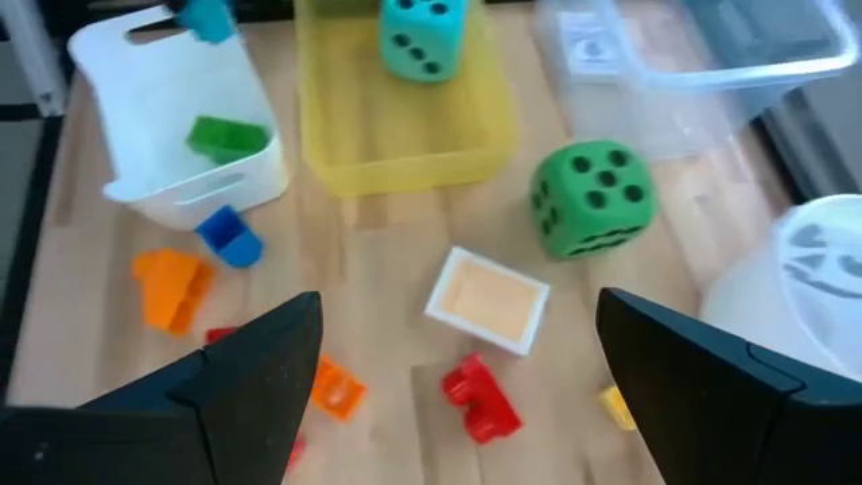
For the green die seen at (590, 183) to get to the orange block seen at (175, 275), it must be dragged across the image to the left.
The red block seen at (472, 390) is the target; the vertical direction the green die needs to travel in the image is down.
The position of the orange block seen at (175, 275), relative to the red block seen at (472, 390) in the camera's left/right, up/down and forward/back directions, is 240 millimeters to the left, 86 millimeters up and 21 millimeters forward.
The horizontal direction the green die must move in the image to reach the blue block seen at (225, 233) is left.
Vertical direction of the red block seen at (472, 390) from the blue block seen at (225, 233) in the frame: down
